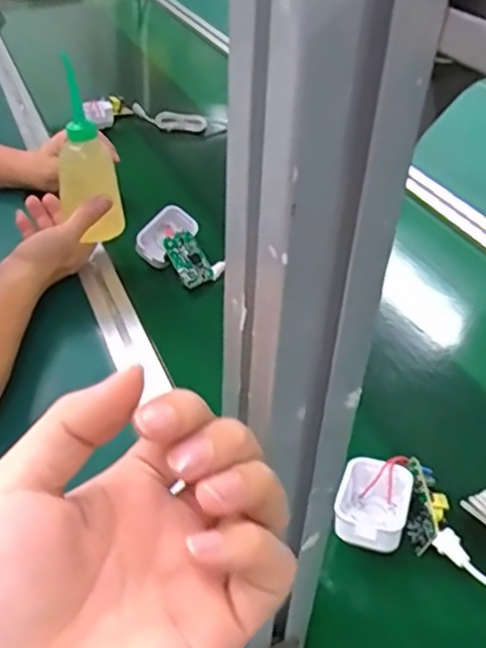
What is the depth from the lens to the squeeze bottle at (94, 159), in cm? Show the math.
Opposite edges: (63, 54), (98, 243)
Real span across the view ≈ 19.5 cm
Apparent span = √((98 - 63)² + (243 - 54)²) = 192 px
Focal length ≈ 630 px
Distance = focal length × real span / apparent span = 630 × 19.5 / 192 = 64.0 cm
